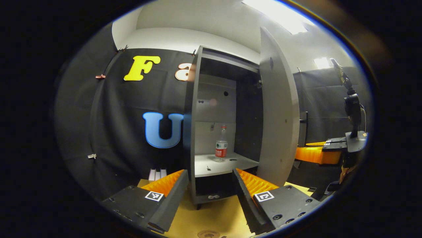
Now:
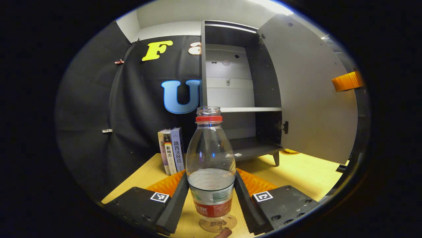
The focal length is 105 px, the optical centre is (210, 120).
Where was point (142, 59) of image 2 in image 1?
[124, 78]
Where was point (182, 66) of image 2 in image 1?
[166, 95]
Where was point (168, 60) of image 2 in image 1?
[152, 84]
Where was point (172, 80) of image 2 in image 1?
[154, 111]
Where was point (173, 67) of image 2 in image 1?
[156, 95]
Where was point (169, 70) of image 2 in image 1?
[152, 98]
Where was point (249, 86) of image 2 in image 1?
[232, 130]
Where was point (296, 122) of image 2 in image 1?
[266, 178]
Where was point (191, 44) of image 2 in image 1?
[180, 65]
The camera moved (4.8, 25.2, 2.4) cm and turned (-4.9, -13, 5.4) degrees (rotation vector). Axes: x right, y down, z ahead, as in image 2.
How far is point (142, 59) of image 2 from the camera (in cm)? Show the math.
Match in image 1: (124, 78)
Lens distortion: too large to triangulate
Depth ≈ 67.1 cm
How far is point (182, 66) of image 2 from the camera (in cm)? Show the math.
Match in image 1: (166, 95)
Lens distortion: too large to triangulate
Depth ≈ 77.0 cm
